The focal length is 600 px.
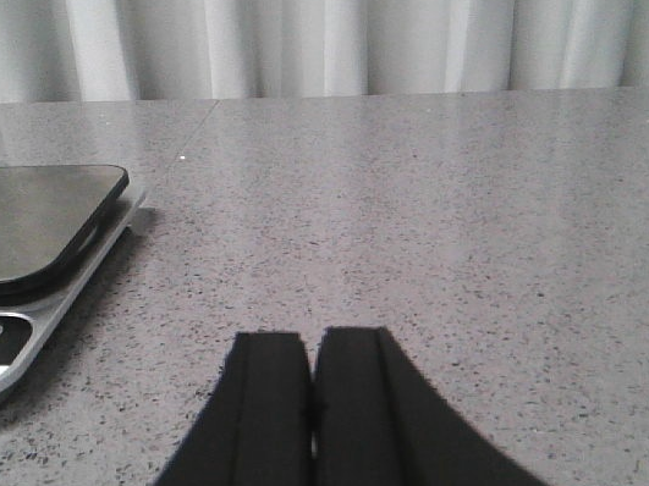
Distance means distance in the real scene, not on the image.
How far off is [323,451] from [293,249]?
0.915 feet

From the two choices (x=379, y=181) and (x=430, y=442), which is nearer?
(x=430, y=442)

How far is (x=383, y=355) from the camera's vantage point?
0.098 m

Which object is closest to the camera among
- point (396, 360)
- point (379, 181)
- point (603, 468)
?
point (396, 360)

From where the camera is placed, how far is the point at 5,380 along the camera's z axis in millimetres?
230

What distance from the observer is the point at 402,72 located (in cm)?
70.3

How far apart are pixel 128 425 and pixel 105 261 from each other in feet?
0.450

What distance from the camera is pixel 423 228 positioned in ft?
1.245

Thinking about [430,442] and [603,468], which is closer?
[430,442]

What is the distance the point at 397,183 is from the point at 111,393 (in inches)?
10.41

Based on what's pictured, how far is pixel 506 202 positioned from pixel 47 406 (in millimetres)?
304

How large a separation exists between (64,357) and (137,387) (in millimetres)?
44

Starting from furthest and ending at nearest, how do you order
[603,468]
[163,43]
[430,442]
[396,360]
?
[163,43]
[603,468]
[396,360]
[430,442]

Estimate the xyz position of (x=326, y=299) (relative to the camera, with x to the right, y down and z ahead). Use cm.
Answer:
(0.1, 2.9, 31.0)

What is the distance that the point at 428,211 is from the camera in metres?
0.401

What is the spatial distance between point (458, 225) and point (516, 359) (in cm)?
13.0

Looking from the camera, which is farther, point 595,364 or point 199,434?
point 595,364

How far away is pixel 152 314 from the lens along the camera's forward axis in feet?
0.985

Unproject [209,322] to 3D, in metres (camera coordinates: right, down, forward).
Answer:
(-0.056, 0.039, 0.294)

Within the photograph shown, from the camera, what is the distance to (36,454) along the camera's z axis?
0.223 m

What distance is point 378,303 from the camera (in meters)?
0.307

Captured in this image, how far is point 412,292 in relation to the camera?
1.037ft

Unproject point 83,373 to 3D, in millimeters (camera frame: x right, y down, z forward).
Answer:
(-105, 57, 263)
